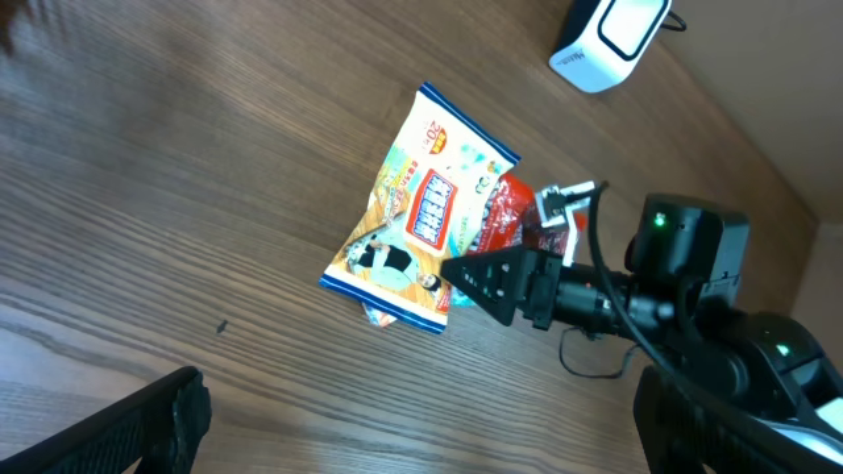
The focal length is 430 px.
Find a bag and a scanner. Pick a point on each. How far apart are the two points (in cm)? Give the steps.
Bag: pixel (419, 217), depth ≈ 42.0 cm
Scanner: pixel (609, 33), depth ≈ 47.2 cm
Difference across the image ≈ 29.6 cm
Depth difference = 47.2 − 42.0 = 5.2 cm
Total distance = √(difference across the image² + depth difference²) = √(29.6² + 5.2²) = 30.1 cm
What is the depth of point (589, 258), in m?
0.585
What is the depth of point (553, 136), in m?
0.536
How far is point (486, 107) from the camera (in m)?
0.487
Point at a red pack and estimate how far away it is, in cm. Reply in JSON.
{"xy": [507, 217], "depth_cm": 48.3}
